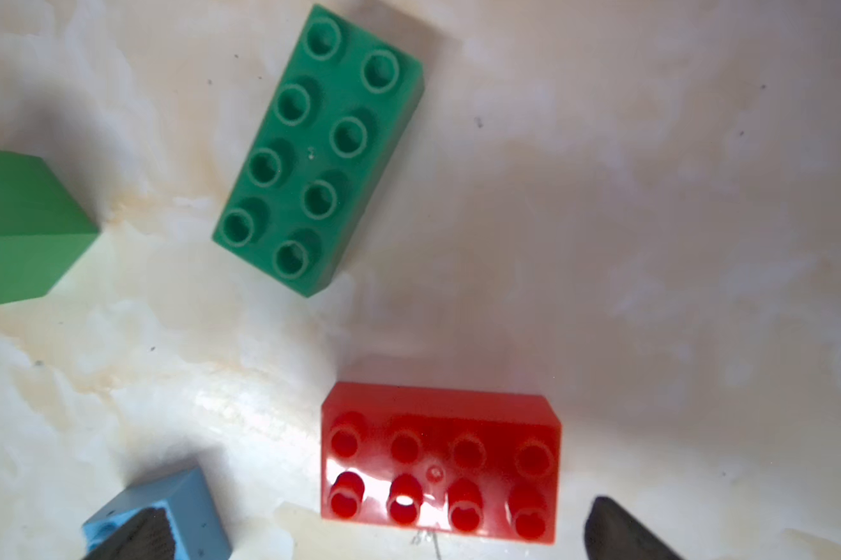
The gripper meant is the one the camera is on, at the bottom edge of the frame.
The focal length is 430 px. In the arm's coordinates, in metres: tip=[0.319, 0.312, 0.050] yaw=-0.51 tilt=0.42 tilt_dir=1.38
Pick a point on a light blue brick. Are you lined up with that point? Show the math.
Light blue brick: pixel (177, 493)
Spot straight below the gripper: (391, 485)
Offset right in the image: about -0.067 m
Offset up in the image: about -0.013 m
Image right, in the arm's axes = (cos(yaw), sin(yaw)) = (cos(-0.51), sin(-0.51)) = (0.873, -0.488)
Image up, in the arm's axes = (-sin(yaw), cos(yaw)) = (0.488, 0.873)
Move = offset right * image right + offset up * image up = -0.067 * (0.873, -0.488) + (-0.013) * (0.488, 0.873) = (-0.065, 0.021) m
Goal = tip + move = (0.319, 0.312) + (-0.065, 0.021) = (0.254, 0.333) m
Distance to move = sqrt((-0.065)^2 + 0.021^2) = 0.068 m
Lined up (within 0.02 m)? 0.068 >= 0.02, so no
